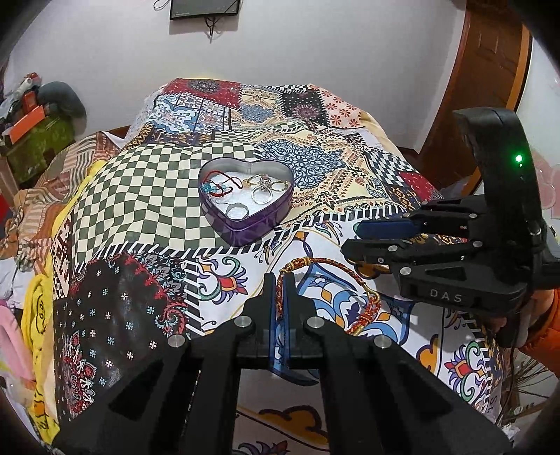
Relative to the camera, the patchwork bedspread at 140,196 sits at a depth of 20.0cm.
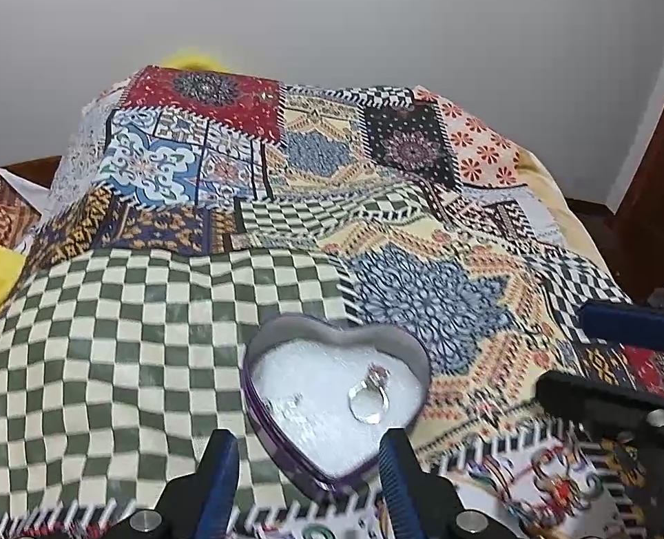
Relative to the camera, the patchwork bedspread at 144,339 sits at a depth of 23.0cm.
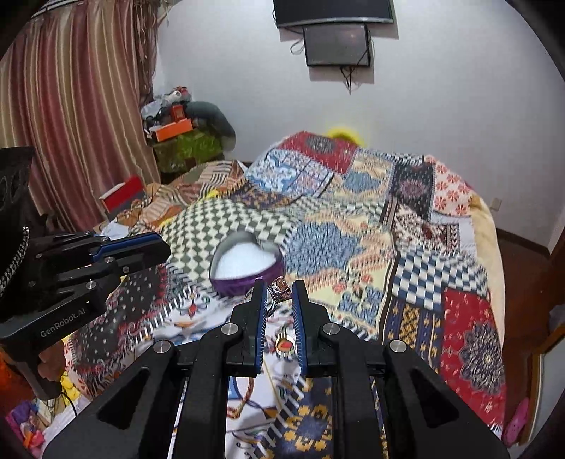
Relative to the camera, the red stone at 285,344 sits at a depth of 19.4cm.
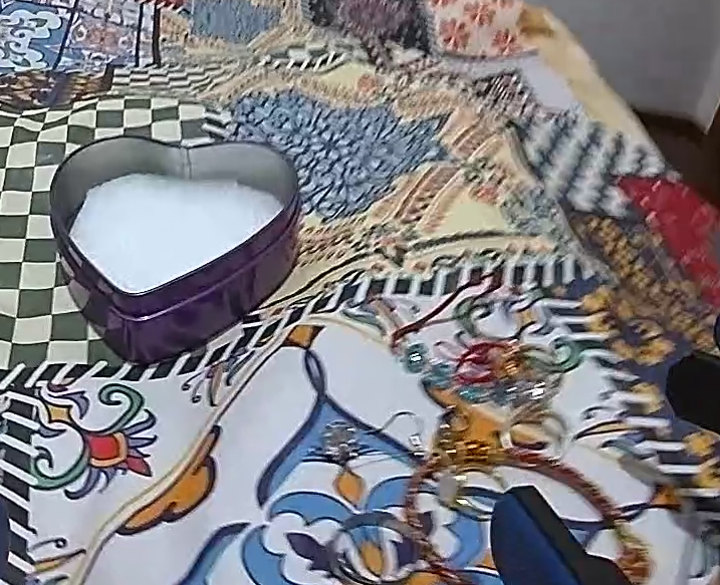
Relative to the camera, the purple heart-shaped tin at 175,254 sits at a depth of 22.0cm.
